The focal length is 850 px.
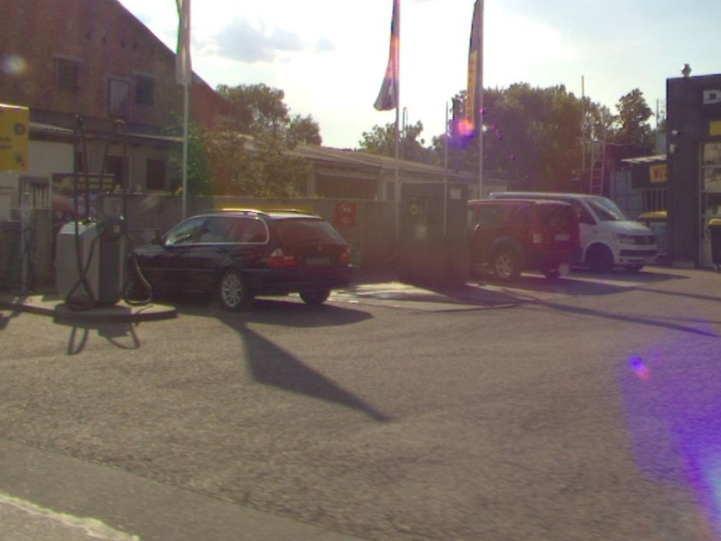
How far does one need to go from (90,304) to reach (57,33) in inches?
977

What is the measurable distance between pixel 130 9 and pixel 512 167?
4716 cm

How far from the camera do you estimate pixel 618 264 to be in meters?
20.0

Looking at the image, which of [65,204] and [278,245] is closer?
[278,245]

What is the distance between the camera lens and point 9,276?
15128 millimetres

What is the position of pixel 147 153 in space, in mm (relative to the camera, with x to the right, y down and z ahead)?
(-6619, -3657, 28856)

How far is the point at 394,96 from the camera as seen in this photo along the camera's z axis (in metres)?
21.8

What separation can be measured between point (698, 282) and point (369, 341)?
11016 mm

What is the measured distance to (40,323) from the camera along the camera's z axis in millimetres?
11290

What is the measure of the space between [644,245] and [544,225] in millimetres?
3639

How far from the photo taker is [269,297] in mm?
14845

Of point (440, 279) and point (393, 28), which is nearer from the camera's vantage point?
point (440, 279)

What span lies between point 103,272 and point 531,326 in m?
5.85

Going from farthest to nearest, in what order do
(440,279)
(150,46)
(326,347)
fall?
(150,46) → (440,279) → (326,347)

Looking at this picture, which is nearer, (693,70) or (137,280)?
(137,280)

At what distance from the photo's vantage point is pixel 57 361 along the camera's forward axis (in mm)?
8425

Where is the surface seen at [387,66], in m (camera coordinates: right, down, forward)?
(0.73, -5.25, 22.69)

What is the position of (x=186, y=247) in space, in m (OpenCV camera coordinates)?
(-2.57, -0.37, 13.78)

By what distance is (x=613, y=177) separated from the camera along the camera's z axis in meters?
26.7

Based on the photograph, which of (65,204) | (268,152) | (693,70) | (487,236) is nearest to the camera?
(65,204)

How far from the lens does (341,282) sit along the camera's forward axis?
1325 centimetres

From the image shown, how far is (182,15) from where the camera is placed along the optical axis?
1795cm

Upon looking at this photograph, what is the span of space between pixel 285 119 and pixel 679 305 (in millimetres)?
19335
